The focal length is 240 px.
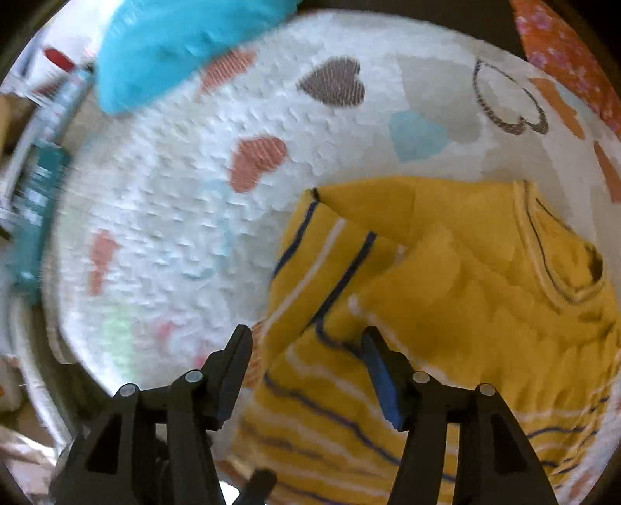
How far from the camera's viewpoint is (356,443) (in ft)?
0.365

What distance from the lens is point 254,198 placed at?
0.636 ft

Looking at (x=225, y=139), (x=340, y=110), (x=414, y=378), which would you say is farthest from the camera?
(x=225, y=139)

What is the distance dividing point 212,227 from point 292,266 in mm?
98

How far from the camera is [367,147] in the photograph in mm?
172

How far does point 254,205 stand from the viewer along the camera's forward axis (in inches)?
7.59

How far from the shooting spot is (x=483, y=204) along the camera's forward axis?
0.124m

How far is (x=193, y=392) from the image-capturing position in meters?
0.064

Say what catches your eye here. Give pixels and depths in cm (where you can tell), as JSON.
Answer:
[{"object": "shirt", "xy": [446, 295], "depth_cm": 11.6}, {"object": "turquoise garment", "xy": [174, 42]}]

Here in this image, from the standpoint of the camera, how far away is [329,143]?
0.597ft

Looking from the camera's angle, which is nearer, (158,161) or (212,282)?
(212,282)

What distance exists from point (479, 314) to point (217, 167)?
0.248 m

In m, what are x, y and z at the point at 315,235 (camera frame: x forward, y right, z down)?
(0.148, 0.006, -0.020)

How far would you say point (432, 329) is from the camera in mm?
113

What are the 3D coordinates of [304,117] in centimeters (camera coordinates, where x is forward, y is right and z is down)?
(19.1, -0.2, -13.9)

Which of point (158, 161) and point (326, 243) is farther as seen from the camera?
point (158, 161)

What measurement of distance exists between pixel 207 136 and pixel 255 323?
205 mm

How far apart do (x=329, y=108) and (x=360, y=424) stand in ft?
0.811
